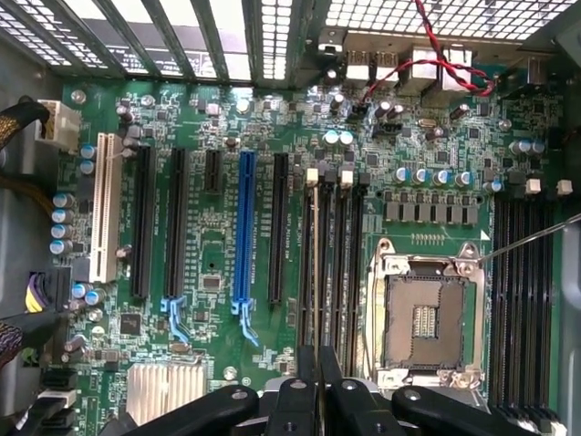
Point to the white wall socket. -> not in this picture
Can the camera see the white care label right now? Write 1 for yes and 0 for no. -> 0
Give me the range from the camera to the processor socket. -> 9.0 inches
